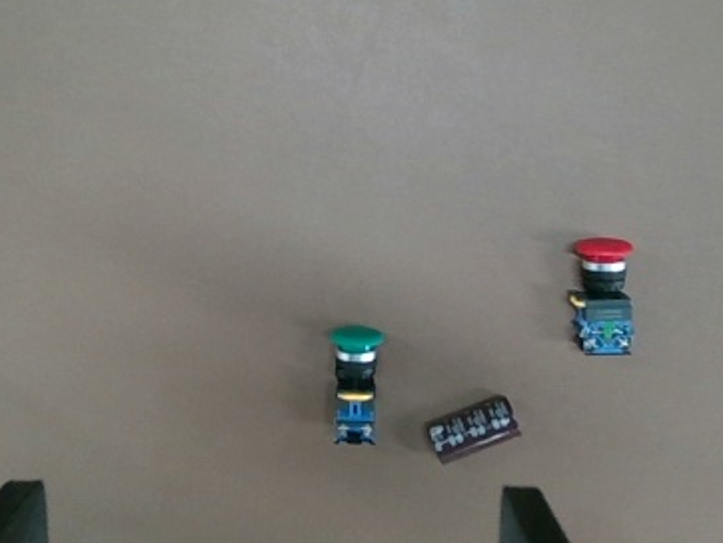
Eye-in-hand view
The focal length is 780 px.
(1) I'm checking: the surface at column 124, row 78 further than 1200 millimeters from the camera? Return a boolean.
Solution: False
(2) Estimate the camera's range to the surface at column 602, row 130. I need it in millimeters.
Solution: 548 millimeters.
(3) What depth would a depth sensor at the camera report for the surface at column 82, row 188? I need it in millimeters.
Solution: 557 millimeters.
(4) How far off is the surface at column 602, row 130 from the surface at column 212, row 238? I need it in millimeters.
Solution: 290 millimeters.
